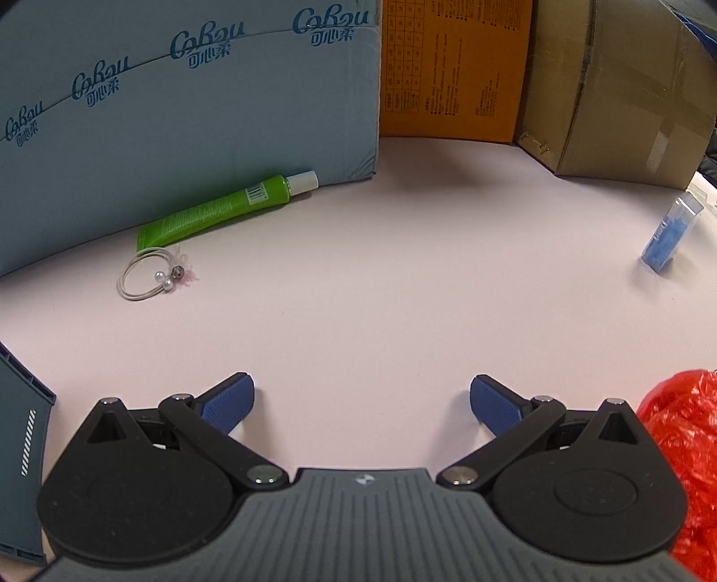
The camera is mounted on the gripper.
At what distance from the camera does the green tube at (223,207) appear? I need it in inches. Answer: 8.9 inches.
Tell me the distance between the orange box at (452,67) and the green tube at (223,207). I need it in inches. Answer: 11.0 inches.
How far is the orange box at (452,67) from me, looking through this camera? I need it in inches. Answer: 11.5 inches.
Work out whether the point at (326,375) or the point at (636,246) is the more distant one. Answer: The point at (636,246).
